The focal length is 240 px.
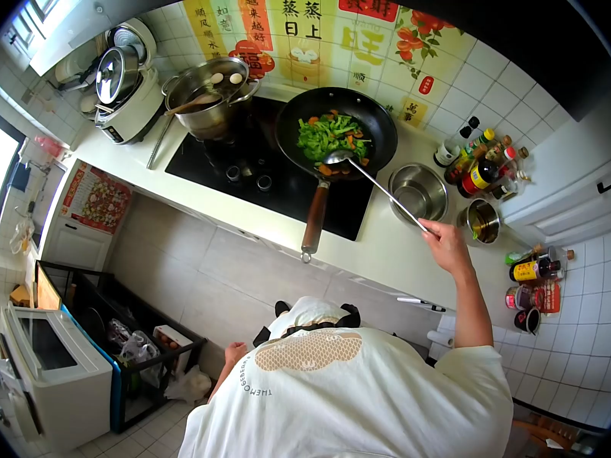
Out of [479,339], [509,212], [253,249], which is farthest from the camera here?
[253,249]

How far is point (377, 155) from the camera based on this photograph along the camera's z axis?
63.4 centimetres

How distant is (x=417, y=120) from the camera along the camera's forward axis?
2.168ft

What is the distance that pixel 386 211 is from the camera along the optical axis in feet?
2.227

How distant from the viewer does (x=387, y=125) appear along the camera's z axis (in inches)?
22.98

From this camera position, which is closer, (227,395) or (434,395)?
(434,395)

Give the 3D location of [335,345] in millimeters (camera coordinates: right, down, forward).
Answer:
(39, 152, 279)

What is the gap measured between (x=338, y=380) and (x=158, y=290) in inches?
61.61

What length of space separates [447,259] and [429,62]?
0.510 meters

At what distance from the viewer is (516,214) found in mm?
550

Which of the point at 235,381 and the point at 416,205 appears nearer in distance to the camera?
the point at 235,381

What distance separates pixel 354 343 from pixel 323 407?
0.101m

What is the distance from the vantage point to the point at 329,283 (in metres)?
1.332

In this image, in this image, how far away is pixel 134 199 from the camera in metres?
1.445

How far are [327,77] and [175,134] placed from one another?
60.4 cm

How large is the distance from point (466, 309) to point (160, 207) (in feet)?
5.737

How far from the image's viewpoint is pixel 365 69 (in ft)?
1.868

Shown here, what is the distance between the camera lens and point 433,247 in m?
0.369

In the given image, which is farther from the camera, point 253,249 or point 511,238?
point 253,249

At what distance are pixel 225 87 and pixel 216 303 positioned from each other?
1.171 meters

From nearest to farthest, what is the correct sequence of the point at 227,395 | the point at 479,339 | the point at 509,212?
the point at 227,395 < the point at 479,339 < the point at 509,212

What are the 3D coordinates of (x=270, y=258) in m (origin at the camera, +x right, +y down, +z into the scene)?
(-0.198, 0.170, 1.334)

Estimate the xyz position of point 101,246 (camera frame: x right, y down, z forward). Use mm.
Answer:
(-1521, 116, 1257)
